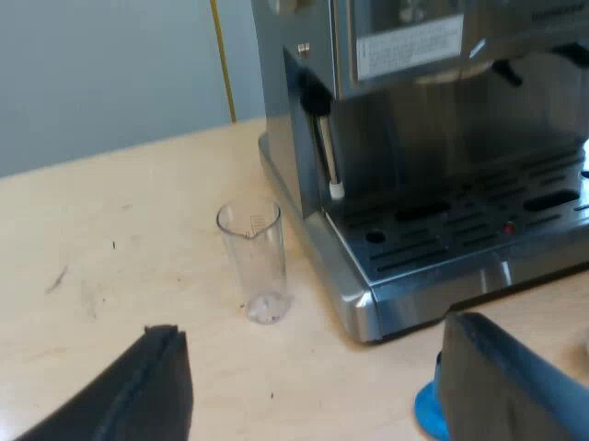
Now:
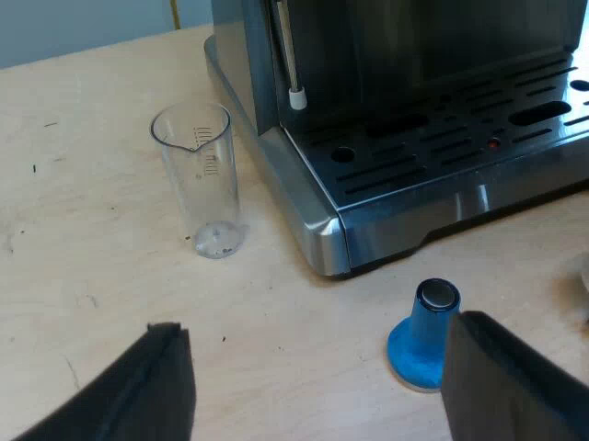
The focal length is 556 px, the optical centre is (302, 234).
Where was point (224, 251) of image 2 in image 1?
[272, 318]
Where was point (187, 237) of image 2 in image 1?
[241, 305]
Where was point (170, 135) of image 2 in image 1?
[230, 220]
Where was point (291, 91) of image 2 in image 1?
[331, 183]
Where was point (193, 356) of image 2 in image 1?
[246, 410]
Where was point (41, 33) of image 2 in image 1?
[117, 124]
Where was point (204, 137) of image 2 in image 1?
[259, 225]
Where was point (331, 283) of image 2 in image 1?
[366, 348]
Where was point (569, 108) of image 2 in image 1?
[577, 196]
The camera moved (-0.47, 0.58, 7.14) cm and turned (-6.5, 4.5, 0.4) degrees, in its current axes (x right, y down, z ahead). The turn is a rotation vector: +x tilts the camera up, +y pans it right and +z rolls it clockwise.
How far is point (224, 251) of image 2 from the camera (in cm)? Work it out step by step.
In image 1: (272, 318)
Lens distortion: small
With the camera's turn undone = (272, 318) rotated by (6.5, -4.5, -0.4) degrees = (229, 255)
Disparity in x = 229 - 224 = 5 px, too small to triangulate
Depth by eye: about 43.7 cm
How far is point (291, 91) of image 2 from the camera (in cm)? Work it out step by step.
In image 1: (331, 183)
Lens distortion: small
With the camera's turn undone = (331, 183) rotated by (6.5, -4.5, -0.4) degrees = (287, 118)
Disparity in y = 118 - 91 = 27 px
Pixels from centre = 118 - 234 = -116 px
Depth = (focal length * move down - pixels from centre * move ahead) / disparity = (556 * 0.58 - (-116) * 7.14) / 27 = (322.48 - (-828.24)) / 27 = 1150.72 / 27 = 42.6 cm
